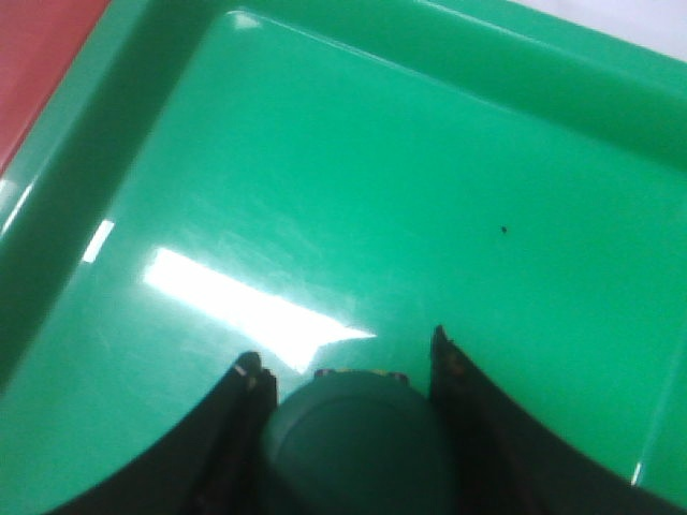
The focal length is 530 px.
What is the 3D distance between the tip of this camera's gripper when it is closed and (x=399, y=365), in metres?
0.081

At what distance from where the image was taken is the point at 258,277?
20.3 cm

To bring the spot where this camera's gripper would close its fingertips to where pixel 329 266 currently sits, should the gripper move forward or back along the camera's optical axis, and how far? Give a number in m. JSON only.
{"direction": "forward", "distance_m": 0.087}

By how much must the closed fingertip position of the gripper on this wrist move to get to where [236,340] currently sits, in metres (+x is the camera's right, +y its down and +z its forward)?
(-0.042, 0.004, 0.082)

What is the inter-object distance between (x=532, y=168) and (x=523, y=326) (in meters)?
0.062

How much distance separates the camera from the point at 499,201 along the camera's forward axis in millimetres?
207

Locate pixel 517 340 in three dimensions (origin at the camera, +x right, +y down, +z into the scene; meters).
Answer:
(0.065, 0.035, 0.195)

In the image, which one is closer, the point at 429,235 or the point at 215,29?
the point at 429,235

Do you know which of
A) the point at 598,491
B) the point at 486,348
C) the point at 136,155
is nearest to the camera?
the point at 598,491

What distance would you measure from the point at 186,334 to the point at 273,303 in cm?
3.4

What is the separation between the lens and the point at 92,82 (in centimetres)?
19.6

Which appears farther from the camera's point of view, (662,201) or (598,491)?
(662,201)

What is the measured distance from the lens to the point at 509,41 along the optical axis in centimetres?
19.2

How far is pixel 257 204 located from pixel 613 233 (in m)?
0.138

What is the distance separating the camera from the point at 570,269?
0.200 metres

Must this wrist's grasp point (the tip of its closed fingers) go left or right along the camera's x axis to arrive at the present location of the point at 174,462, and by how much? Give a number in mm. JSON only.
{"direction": "left", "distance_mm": 26}

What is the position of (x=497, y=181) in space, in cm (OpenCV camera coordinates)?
(6.2, -2.5, 20.9)

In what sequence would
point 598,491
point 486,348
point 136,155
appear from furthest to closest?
point 136,155 → point 486,348 → point 598,491

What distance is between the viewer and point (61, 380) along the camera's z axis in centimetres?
19.6

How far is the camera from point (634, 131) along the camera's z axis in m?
0.200

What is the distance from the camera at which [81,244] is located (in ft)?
0.674

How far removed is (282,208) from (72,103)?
0.085m

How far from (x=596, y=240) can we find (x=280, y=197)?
123mm

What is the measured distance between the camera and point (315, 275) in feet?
0.666

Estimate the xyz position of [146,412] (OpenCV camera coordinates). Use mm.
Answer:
(-70, 61, 193)

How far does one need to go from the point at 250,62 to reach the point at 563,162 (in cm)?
13.4
